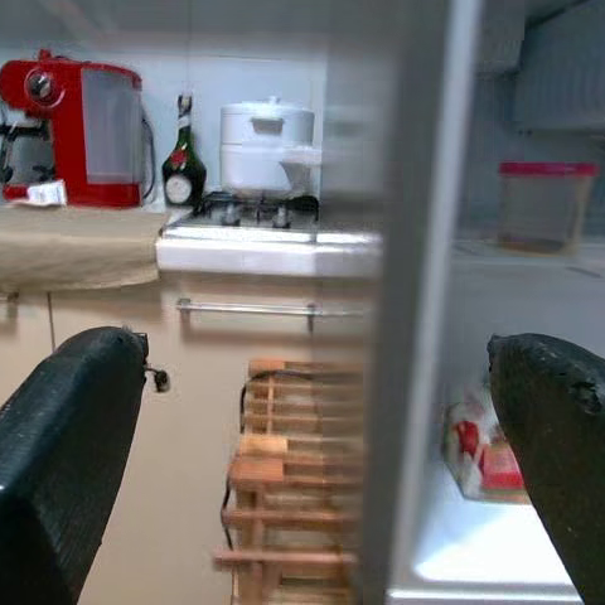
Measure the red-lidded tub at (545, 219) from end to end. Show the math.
Actual span ≈ 6.4 cm
Endpoints: (544, 252), (547, 162)
Apparent span = sqrt((547 - 544)^2 + (252 - 162)^2) = 90 px
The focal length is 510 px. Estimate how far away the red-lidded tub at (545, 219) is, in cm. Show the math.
Distance = focal length * actual span / apparent span = 510 * 6.4 / 90 = 36.3 cm
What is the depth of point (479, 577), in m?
0.32
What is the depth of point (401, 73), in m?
0.24
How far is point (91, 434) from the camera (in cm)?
7.3
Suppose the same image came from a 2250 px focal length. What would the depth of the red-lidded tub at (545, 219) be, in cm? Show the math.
Distance = focal length * actual span / apparent span = 2250 * 6.4 / 90 = 160.0 cm
